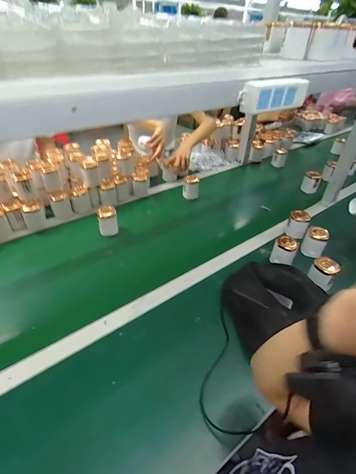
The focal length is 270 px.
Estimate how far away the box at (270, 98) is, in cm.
54.5
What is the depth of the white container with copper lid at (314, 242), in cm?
78.0
